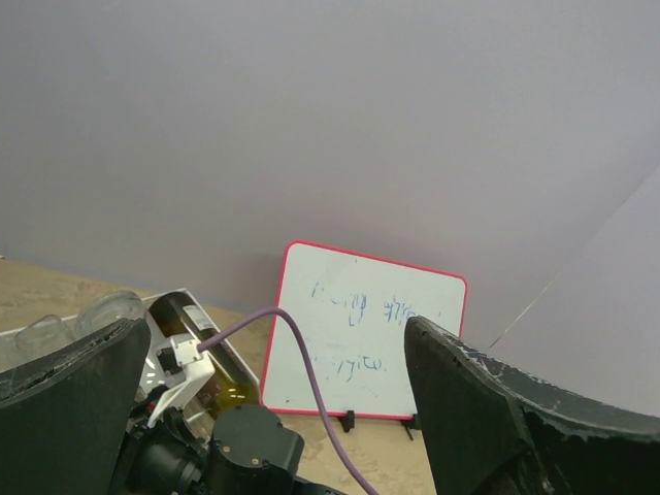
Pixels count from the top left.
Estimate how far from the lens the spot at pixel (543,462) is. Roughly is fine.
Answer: Around 7 cm.
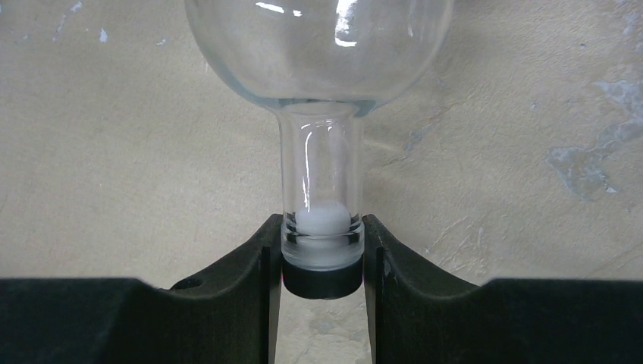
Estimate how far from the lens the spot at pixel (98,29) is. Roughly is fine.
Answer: Around 19 cm.
